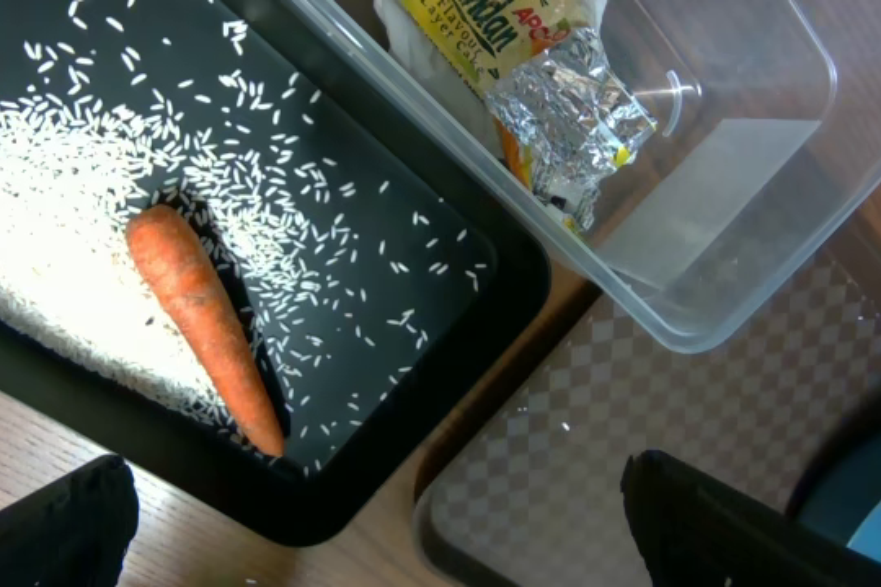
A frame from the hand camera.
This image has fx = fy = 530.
If the photo were rotated 180 degrees, which side would the black tray @ 297,507 end up on, left or right?
1. left 2. right
2
Drag the orange carrot horizontally toward the nearest side edge of the frame. Which of its sides is at the back, right or left?
1. left 2. right
2
After exchanging the two side halves of this picture, would the right half contain the part of the black tray @ 297,507?
1. yes 2. no
1
Facing the same way as the lens, would the orange carrot be off to your left or right?
1. right 2. left
2
